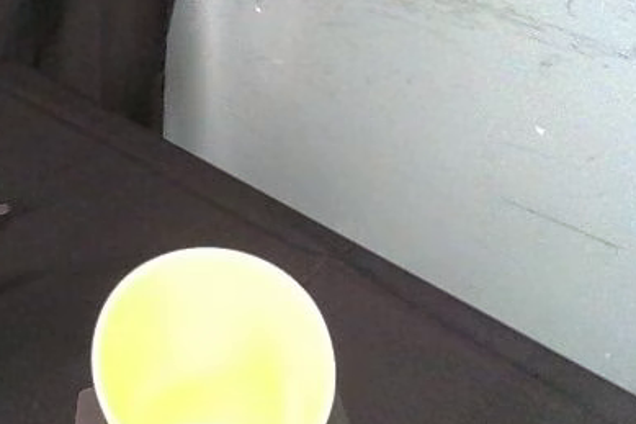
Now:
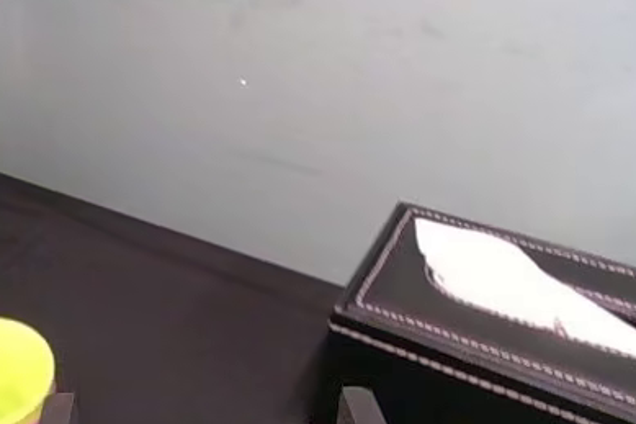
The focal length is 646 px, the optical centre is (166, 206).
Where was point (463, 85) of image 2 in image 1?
out of view
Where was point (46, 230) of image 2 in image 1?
[322, 272]
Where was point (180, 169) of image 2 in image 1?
[440, 207]
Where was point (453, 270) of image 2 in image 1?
out of view
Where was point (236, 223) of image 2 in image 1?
[494, 276]
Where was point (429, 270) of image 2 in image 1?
out of view
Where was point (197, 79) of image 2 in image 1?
[483, 118]
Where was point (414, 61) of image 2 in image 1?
out of view
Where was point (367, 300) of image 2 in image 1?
out of view
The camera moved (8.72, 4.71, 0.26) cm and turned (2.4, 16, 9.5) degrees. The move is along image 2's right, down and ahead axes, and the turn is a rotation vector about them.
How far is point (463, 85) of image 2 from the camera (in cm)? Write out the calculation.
In image 1: out of view, so can't triangulate
Depth by eye ~ 61.9 cm
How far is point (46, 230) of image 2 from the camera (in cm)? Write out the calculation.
In image 1: (322, 272)
Lens distortion: small
Corrected for the turn = (322, 272) rotated by (-2.4, -16, -9.5) degrees = (150, 286)
Disparity in x = 150 - 46 = 104 px
Pixels from centre = 150 - 166 = -16 px
Depth = (focal length * move right - pixels from centre * move ahead) / disparity = (646 * 8.72 - (-16) * 0.26) / 104 = (5633.12 - (-4.16)) / 104 = 5637.28 / 104 = 54.2 cm
